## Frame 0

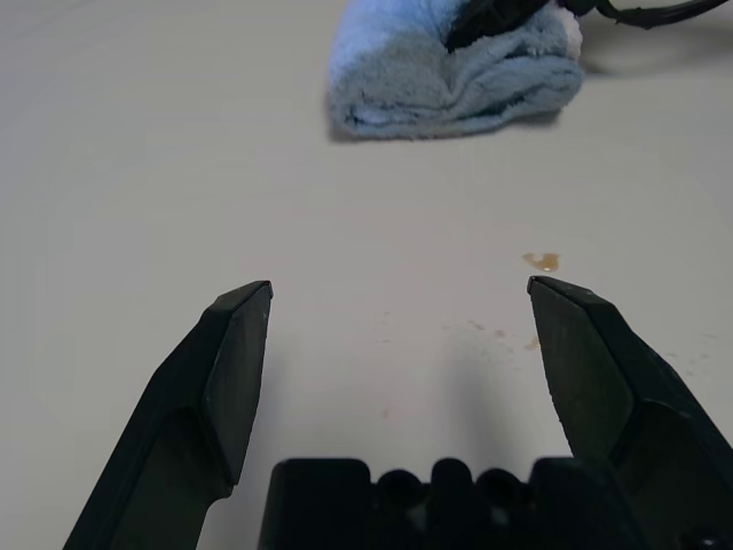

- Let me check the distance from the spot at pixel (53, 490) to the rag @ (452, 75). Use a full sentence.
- The straight-line distance between the spot at pixel (53, 490) and the rag @ (452, 75) is 0.263 meters.
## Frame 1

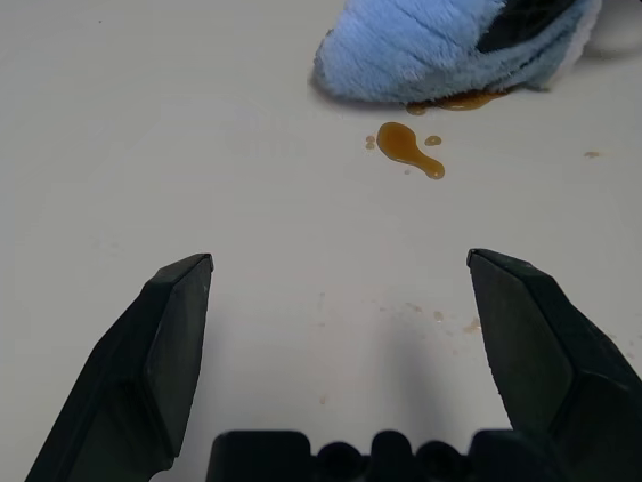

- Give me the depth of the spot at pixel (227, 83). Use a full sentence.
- In this image, the depth of the spot at pixel (227, 83) is roughly 0.282 meters.
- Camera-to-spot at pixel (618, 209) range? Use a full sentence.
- The z-distance from the camera to the spot at pixel (618, 209) is 0.215 meters.
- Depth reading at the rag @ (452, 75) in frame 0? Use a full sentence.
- The camera sees the rag @ (452, 75) in frame 0 at a depth of 0.254 meters.
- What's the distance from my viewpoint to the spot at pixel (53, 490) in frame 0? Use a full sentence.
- The camera sees the spot at pixel (53, 490) in frame 0 at a depth of 0.153 meters.
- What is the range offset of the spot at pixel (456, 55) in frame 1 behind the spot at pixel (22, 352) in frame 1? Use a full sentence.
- With the spot at pixel (22, 352) in frame 1 set to zero depth, the spot at pixel (456, 55) in frame 1 sits at 0.066 meters.
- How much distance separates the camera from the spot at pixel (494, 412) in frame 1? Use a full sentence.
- Along the camera's viewing axis, the spot at pixel (494, 412) in frame 1 is 0.156 meters out.
